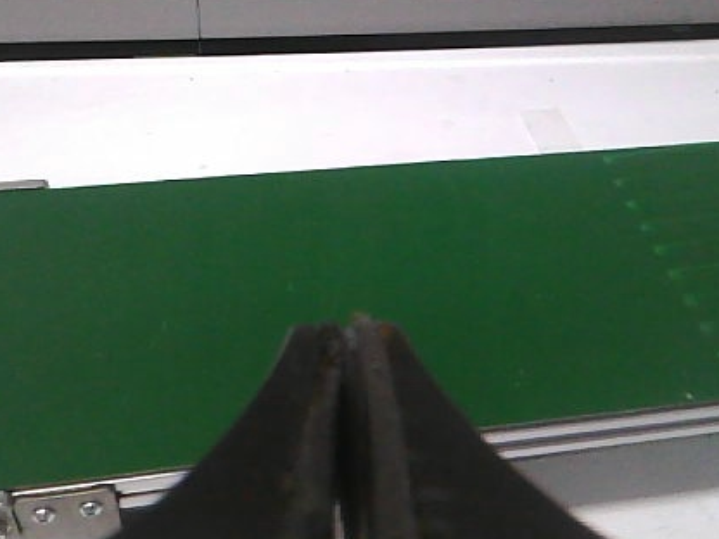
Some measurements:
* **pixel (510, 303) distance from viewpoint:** 365 mm
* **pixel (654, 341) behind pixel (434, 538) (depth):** 290 mm
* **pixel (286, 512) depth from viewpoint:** 70 mm
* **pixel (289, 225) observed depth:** 386 mm
